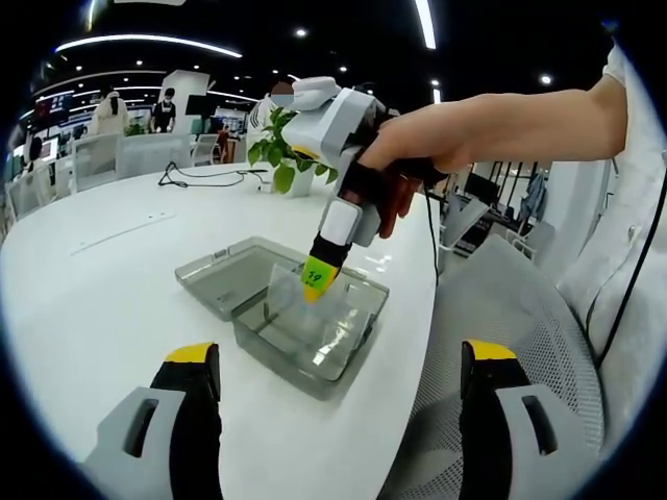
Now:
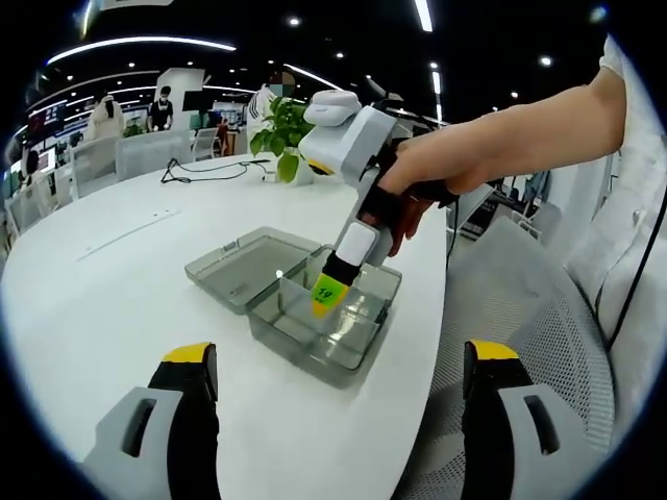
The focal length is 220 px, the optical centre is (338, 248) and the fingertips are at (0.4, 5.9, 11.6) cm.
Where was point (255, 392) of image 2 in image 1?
[238, 397]
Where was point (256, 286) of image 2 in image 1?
[244, 294]
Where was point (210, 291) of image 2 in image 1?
[197, 296]
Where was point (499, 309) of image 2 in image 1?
[489, 328]
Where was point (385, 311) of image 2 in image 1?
[369, 326]
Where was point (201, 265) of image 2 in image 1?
[191, 270]
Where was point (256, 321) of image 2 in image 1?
[241, 328]
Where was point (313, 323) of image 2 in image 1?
[297, 333]
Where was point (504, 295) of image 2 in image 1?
[494, 314]
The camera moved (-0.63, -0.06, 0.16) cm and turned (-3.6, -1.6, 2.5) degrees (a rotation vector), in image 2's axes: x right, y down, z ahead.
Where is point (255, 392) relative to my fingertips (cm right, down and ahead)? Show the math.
In image 1: (238, 397)
Lens distortion: too large to triangulate
Depth ≈ 15.3 cm
Right of the camera ≈ -7.2 cm
Down from the camera ≈ 12.6 cm
Offset = (right, down, depth) - fingertips = (-7.2, 12.6, 15.3) - (0.4, 5.9, 11.6) = (-7.6, 6.7, 3.7) cm
If I closed now, would that point be between the fingertips? no
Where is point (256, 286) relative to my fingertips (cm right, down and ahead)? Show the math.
In image 1: (244, 294)
Lens distortion: small
Corrected for the turn = (244, 294) rotated by (3.6, 1.6, -2.5) degrees = (254, 283)
Disparity in y = 283 - 286 = -3 px, too small to triangulate
Depth ≈ 23.3 cm
Right of the camera ≈ -9.1 cm
Down from the camera ≈ 4.3 cm
Offset = (right, down, depth) - fingertips = (-9.1, 4.3, 23.3) - (0.4, 5.9, 11.6) = (-9.5, -1.6, 11.7) cm
If I closed now, would that point be between the fingertips? no
